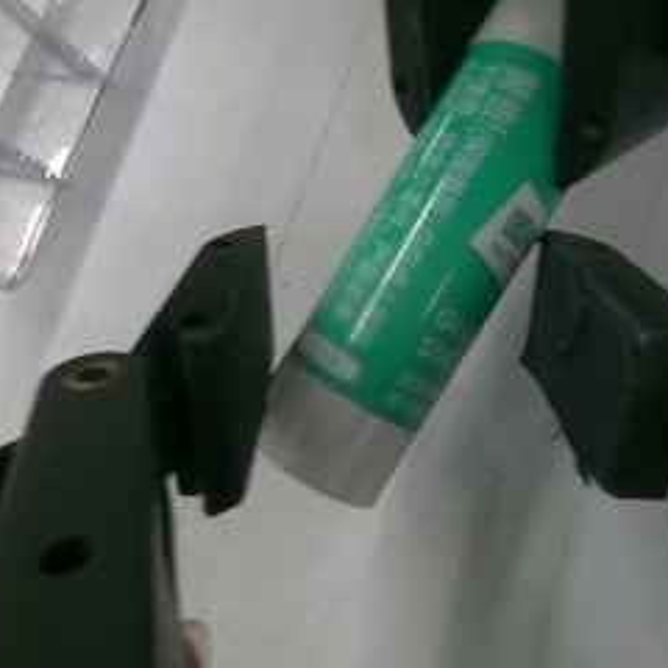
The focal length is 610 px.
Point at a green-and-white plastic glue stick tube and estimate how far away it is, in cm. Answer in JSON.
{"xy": [471, 199], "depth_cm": 8.0}
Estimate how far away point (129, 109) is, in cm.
21.2
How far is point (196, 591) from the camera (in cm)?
15.2
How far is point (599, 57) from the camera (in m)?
0.070
